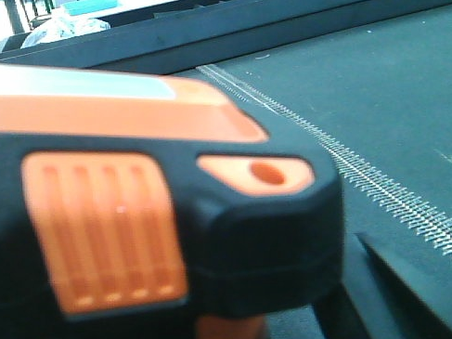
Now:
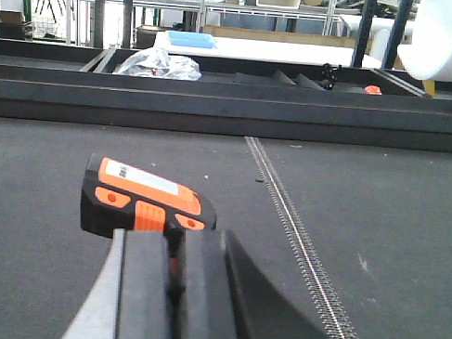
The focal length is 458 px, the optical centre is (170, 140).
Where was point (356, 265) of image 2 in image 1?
[445, 165]
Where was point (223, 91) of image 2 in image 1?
[148, 30]
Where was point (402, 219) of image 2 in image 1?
[449, 88]
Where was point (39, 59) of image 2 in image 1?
out of view
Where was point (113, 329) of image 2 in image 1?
out of view
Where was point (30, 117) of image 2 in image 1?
out of view
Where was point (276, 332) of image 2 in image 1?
on the gripper
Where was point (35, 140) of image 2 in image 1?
out of view
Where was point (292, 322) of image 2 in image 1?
on the gripper
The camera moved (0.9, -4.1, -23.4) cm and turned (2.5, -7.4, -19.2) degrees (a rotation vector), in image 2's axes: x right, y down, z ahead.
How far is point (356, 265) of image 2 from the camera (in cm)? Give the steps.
In image 1: (445, 165)
Lens distortion: small
Corrected for the turn = (445, 165) rotated by (-2.5, 7.4, 19.2) degrees = (504, 297)
Shift in x = 504 − 356 = 148 px
Pixels from centre = 504 − 170 = 334 px
Depth = (focal length × move right − pixels from centre × move ahead) ÷ shift = (458 × 0.9 − 334 × (-23.4)) ÷ 148 = (412.2 − (-7815.6)) ÷ 148 = 8227.8 ÷ 148 = 55.6 cm
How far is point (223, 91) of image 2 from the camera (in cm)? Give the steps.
In image 1: (148, 30)
Lens distortion: small
Corrected for the turn = (148, 30) rotated by (-2.5, 7.4, 19.2) degrees = (240, 59)
Shift in y = 59 − 91 = -32 px
Pixels from centre = 59 − 140 = -81 px
Depth = (focal length × move down − pixels from centre × move ahead) ÷ shift = (458 × (-4.1) − (-81) × (-23.4)) ÷ (-32) = (-1877.8 − 1895.4) ÷ (-32) = -3773.2 ÷ (-32) = 117.9 cm
